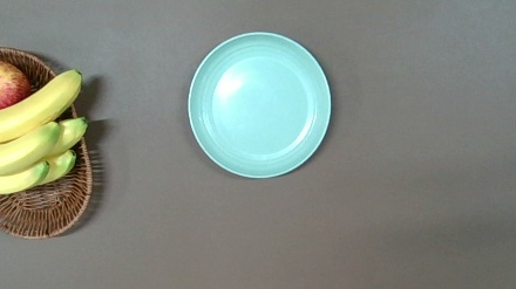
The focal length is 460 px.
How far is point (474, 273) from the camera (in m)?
0.692
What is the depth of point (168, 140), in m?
0.673
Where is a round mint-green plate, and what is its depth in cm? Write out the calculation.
Position in the image: (259, 100)
Edge pixels: (259, 33), (259, 177)
Span in pixels = 177 - 33 = 144 px
Real span: about 19.7 cm
Distance = focal length * real span / span in pixels = 460 * 19.7 / 144 = 62.9 cm
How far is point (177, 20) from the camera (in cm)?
63.3
